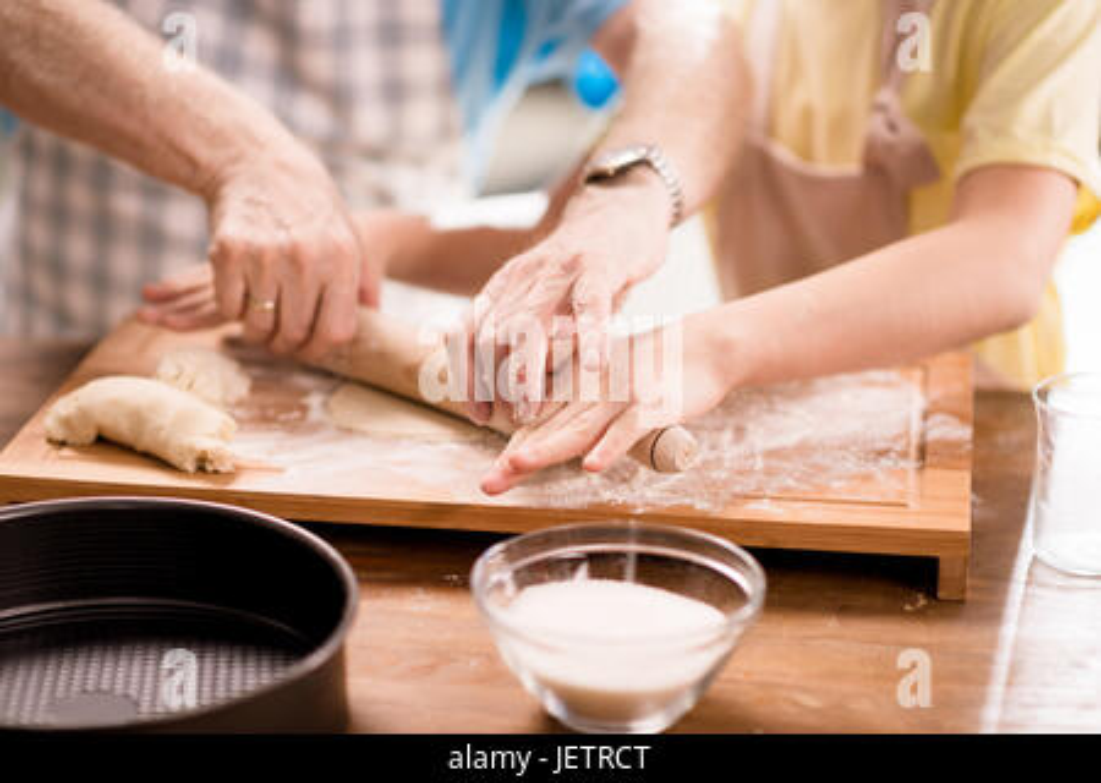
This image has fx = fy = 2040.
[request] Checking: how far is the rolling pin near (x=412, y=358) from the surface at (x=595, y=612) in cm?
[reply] I'd say 33 centimeters.
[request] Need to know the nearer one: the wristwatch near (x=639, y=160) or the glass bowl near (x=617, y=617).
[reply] The glass bowl is the nearer one.
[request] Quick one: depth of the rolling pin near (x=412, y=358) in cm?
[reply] Around 129 centimeters.
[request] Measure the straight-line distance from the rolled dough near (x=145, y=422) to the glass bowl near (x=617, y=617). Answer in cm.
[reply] Somewhere around 34 centimeters.
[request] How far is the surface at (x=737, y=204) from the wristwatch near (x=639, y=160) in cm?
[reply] Looks like 26 centimeters.
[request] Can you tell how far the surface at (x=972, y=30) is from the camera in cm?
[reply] Somewhere near 136 centimeters.
